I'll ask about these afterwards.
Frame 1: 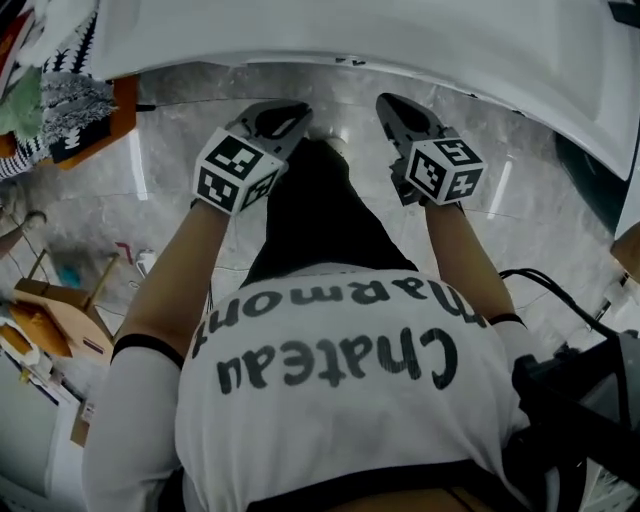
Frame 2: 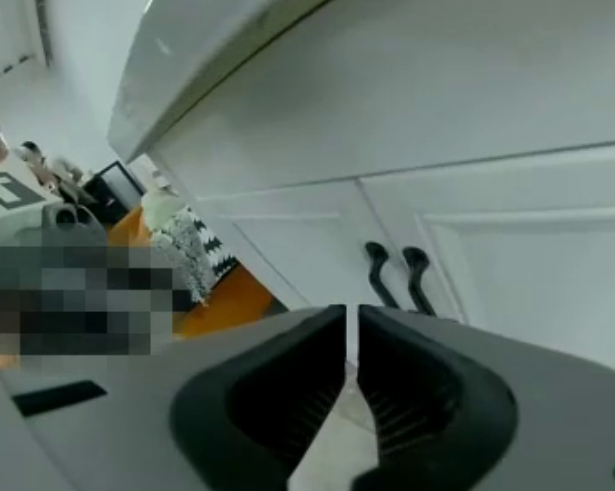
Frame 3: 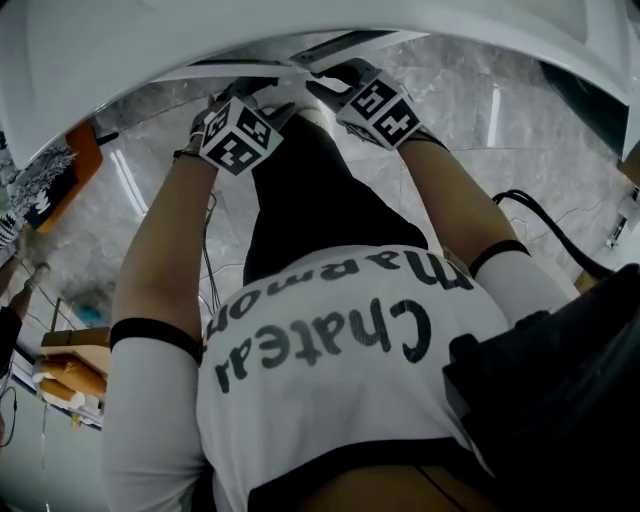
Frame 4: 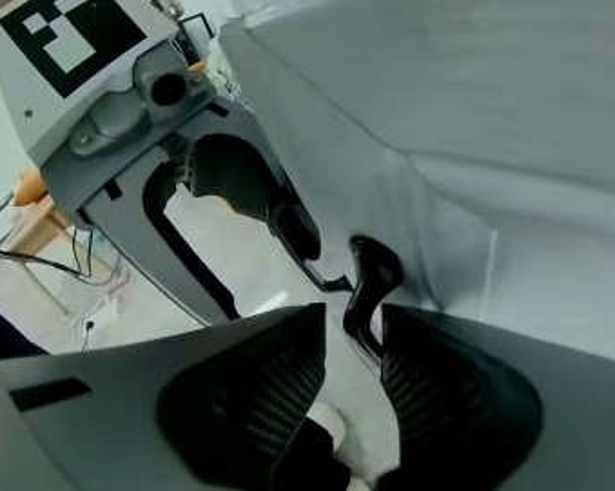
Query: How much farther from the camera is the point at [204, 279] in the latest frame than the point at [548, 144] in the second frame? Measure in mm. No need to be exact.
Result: 62 millimetres
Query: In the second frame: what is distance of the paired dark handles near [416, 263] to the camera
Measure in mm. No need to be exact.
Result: ~186 millimetres
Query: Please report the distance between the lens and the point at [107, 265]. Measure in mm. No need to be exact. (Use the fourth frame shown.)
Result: ~1464 millimetres
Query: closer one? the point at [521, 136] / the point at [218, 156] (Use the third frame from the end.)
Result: the point at [521, 136]
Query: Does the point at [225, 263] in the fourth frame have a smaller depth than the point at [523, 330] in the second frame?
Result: no
